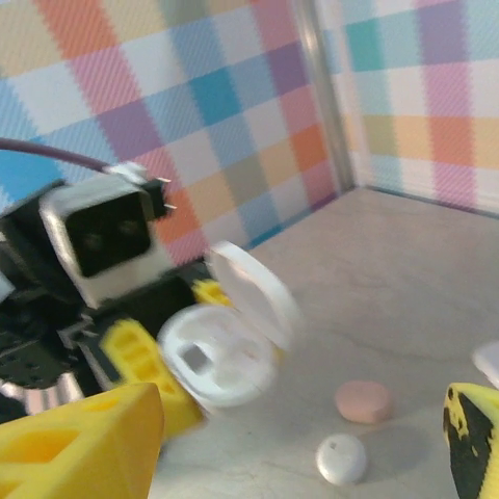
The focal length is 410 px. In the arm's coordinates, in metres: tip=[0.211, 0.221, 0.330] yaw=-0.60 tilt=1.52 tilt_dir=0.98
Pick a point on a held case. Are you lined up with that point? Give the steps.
Held case: at (224, 355)
Spot straight below the gripper: below the picture
Error right in the picture ≈ -0.044 m
Error up in the picture ≈ 0.068 m
Picture right, in the arm's axes = (cos(yaw), sin(yaw)) = (cos(-0.60), sin(-0.60)) = (0.825, -0.565)
Picture up, in the arm's axes = (-sin(yaw), cos(yaw)) = (0.565, 0.825)
Move = error right * picture right + error up * picture up = -0.044 * (0.825, -0.565) + 0.068 * (0.565, 0.825) = (0.002, 0.081) m
Target = tip + move = (0.211, 0.221) + (0.002, 0.081) = (0.213, 0.302) m
Length of the move = sqrt(0.002^2 + 0.081^2) = 0.081 m
Lined up (within 0.02 m)? 0.081 >= 0.02, so no
